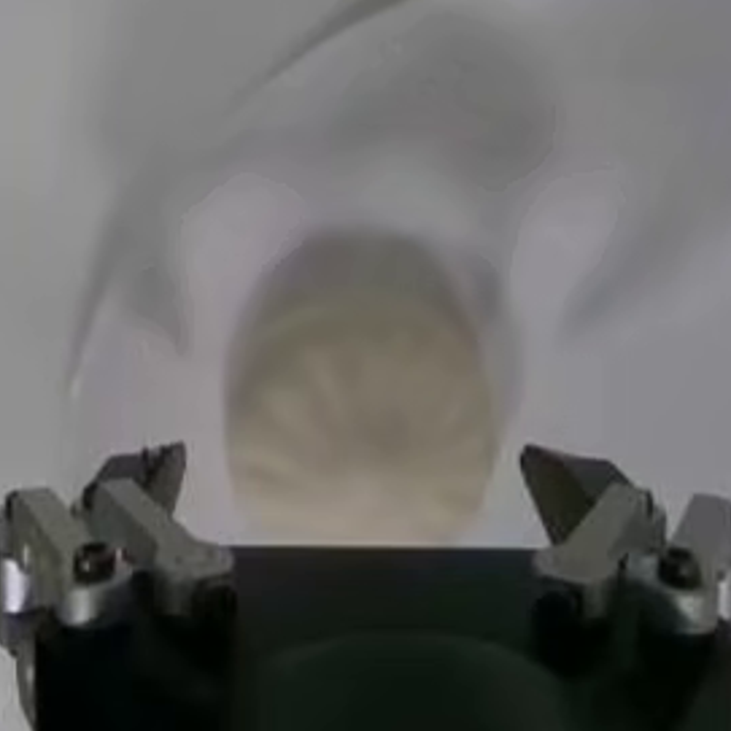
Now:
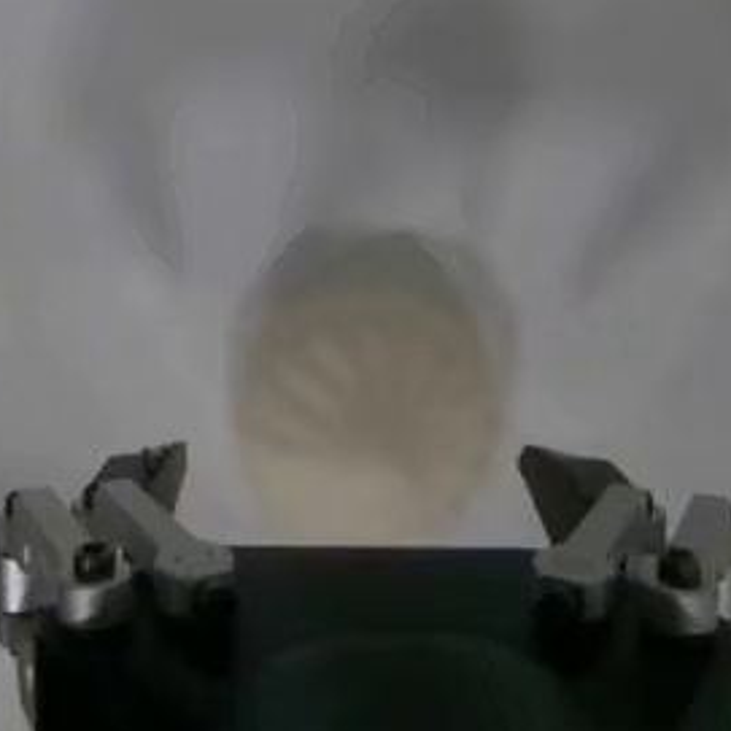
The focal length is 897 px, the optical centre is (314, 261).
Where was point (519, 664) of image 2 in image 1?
on the gripper
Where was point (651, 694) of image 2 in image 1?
on the gripper
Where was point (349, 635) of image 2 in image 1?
on the gripper
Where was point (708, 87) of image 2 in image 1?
out of view
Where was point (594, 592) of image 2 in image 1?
on the gripper
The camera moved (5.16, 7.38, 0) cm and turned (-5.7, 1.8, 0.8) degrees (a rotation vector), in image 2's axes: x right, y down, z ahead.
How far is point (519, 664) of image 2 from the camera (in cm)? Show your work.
In image 1: it moves with the camera, so can't triangulate
Depth ≈ 13.6 cm
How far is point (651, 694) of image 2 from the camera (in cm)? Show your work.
In image 1: it moves with the camera, so can't triangulate
Depth ≈ 13.2 cm
